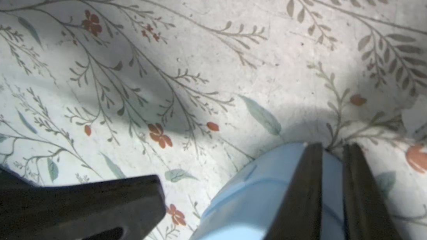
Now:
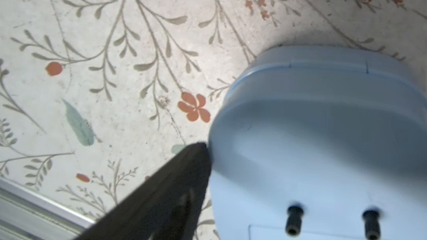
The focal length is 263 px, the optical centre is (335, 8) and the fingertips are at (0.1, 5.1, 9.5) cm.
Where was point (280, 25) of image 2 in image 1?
[168, 41]
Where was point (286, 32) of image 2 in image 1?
[175, 45]
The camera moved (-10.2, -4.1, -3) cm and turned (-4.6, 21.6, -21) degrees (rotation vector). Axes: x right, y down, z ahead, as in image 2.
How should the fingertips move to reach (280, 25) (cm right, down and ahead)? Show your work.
In image 1: (168, 41)
Lens distortion: small
With the camera's turn undone = (168, 41) rotated by (4.6, -21.6, 21) degrees = (-23, -83)
Parallax in x = -23 - 280 = -303 px
Pixels from centre = -23 - 335 = -358 px
Depth = (focal length × move right - pixels from centre × move ahead) / parallax = (263 × (-10.2) - (-358) × (-3)) / (-303) = (-2682.6 - 1074) / (-303) = -3756.6 / (-303) = 12.4 cm
Right of the camera = (x - centre x) × depth / focal length = (280 - 335) × 12.4 / 263 = -2.6 cm
Down from the camera = (y - centre y) × depth / focal length = (25 - 8) × 12.4 / 263 = 0.8 cm
Offset = (right, down, depth) - fingertips = (-2.6, 0.8, 12.4) - (0.1, 5.1, 9.5) = (-2.7, -4.3, 2.9) cm
Between the fingers? no
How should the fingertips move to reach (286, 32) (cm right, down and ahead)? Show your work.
In image 1: (175, 45)
Lens distortion: small
With the camera's turn undone = (175, 45) rotated by (4.6, -21.6, 21) degrees = (-11, -73)
Parallax in x = -11 - 286 = -297 px
Pixels from centre = -11 - 335 = -346 px
Depth = (focal length × move right - pixels from centre × move ahead) / parallax = (263 × (-10.2) - (-346) × (-3)) / (-297) = (-2682.6 - 1038) / (-297) = -3720.6 / (-297) = 12.5 cm
Right of the camera = (x - centre x) × depth / focal length = (286 - 335) × 12.5 / 263 = -2.3 cm
Down from the camera = (y - centre y) × depth / focal length = (32 - 8) × 12.5 / 263 = 1.1 cm
Offset = (right, down, depth) - fingertips = (-2.3, 1.1, 12.5) - (0.1, 5.1, 9.5) = (-2.4, -4.0, 3.0) cm
Between the fingers? no
